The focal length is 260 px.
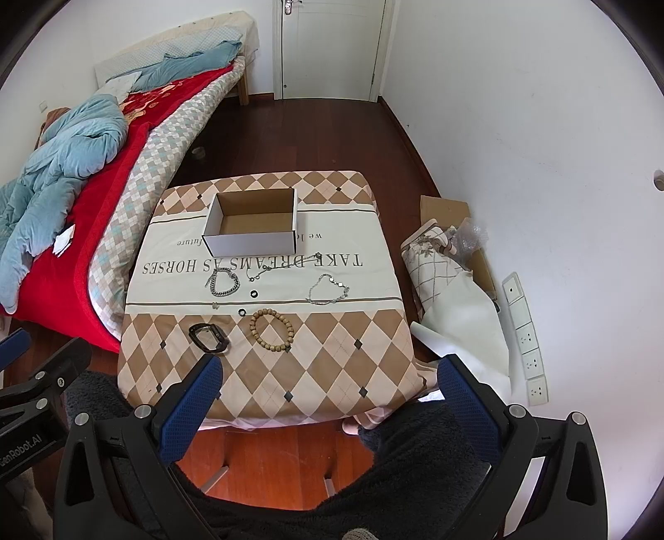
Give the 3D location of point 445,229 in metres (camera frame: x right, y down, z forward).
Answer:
(0.442, -0.202, 0.892)

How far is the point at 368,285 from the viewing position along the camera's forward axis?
48.3cm

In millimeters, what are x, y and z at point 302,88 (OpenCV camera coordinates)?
(-243, -1697, 1766)

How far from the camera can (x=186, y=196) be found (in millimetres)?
573

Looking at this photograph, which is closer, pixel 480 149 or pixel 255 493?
pixel 255 493

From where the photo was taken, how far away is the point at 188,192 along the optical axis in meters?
0.580

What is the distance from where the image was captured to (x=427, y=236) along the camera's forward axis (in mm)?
835

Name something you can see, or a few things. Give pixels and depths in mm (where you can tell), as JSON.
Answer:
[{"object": "thin necklace", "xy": [286, 264]}, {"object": "black wristband", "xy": [208, 337], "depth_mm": 409}, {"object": "empty white cardboard box", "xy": [252, 227]}, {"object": "cloth-covered table", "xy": [332, 374], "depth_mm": 398}, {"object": "silver disc bracelet", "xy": [328, 289]}, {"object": "silver chain bracelet", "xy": [224, 283]}]

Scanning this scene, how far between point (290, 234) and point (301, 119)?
1.649 metres

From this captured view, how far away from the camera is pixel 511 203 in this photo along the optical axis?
2.250ft

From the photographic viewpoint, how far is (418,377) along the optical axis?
1.327 ft

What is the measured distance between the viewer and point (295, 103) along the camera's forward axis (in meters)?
1.797

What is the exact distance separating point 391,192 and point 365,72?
1.377 meters

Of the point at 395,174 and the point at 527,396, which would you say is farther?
the point at 395,174

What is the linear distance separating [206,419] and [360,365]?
0.283 m

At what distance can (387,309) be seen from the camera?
18.17 inches

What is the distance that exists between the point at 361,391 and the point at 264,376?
160 millimetres

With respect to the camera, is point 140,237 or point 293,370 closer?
point 293,370
